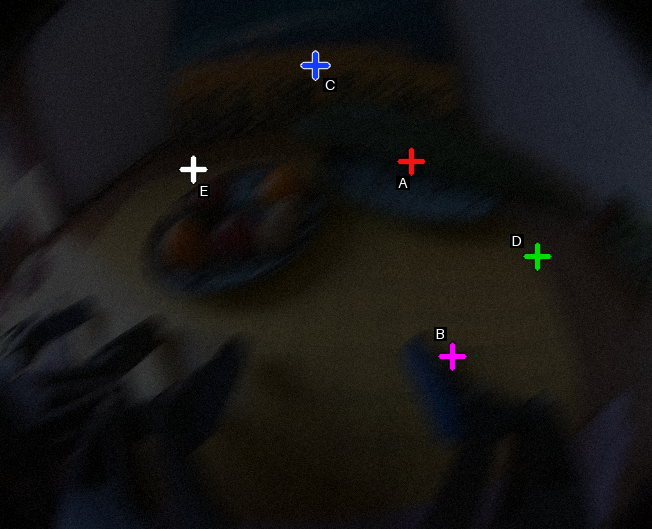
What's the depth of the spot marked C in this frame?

I'd say 29.7 centimetres.

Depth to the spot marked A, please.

Its depth is about 18.9 centimetres.

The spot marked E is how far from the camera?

Around 29.7 centimetres.

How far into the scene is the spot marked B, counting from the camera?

That's 11.7 centimetres.

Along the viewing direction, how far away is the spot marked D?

The depth is 15.7 centimetres.

